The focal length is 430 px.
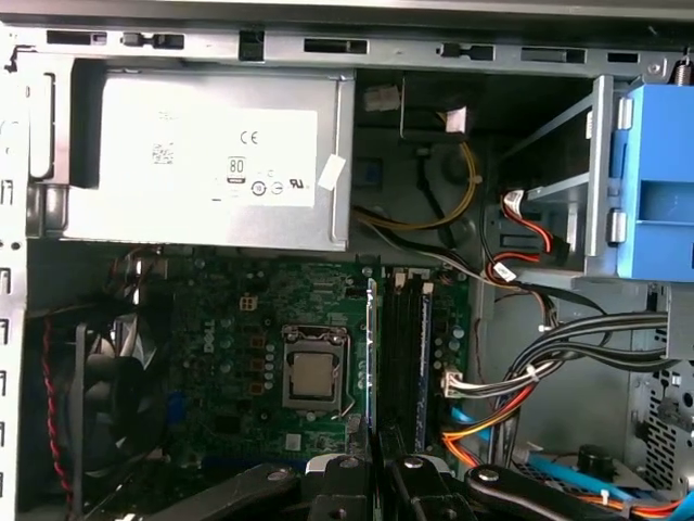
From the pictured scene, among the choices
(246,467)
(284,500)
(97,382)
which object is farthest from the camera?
(246,467)

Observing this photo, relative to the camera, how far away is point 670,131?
6.95 inches

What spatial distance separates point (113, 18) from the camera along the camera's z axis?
0.180 metres

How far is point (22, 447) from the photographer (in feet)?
0.612

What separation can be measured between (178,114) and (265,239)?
6.8cm

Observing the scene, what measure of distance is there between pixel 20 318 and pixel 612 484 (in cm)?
37.4

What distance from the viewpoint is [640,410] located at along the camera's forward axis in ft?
1.139

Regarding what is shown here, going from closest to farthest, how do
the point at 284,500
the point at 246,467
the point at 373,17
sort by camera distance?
the point at 284,500, the point at 373,17, the point at 246,467

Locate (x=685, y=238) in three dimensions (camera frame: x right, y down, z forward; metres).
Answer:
(0.141, -0.012, 0.176)

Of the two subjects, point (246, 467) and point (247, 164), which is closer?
point (247, 164)

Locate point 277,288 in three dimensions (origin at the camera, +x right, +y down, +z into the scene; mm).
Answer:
(-54, 17, 337)

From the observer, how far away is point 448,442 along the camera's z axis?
0.999ft

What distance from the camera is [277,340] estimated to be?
337 millimetres

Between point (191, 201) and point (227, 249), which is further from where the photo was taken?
point (227, 249)

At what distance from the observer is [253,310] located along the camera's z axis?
13.30 inches

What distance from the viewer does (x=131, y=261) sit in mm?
300

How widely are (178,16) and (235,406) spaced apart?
10.47 inches

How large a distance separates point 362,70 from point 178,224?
0.107 m

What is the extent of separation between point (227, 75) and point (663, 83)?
0.617ft

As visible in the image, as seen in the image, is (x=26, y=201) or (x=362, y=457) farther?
(x=26, y=201)

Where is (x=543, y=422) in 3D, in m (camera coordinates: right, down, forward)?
(0.165, 0.130, 0.356)

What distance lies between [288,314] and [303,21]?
214mm

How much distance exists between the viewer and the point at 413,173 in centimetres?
34.2
